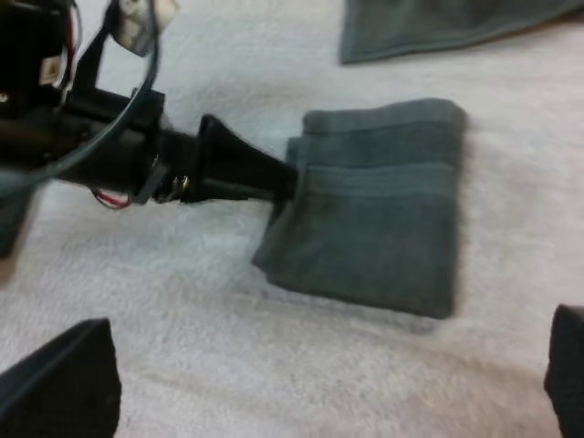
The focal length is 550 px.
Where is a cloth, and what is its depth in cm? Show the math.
Position in the image: (366, 232)
Endpoints: (294, 199), (456, 209)
Size in pixels = √((456 − 294)² + (209 − 199)²) = 162 px
Actual size ≈ 12.9 cm
Distance = focal length × actual size ÷ size in pixels = 550 × 12.9 ÷ 162 = 43.8 cm
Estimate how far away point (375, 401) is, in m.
0.385
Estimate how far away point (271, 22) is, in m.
0.538
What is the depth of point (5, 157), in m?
0.338
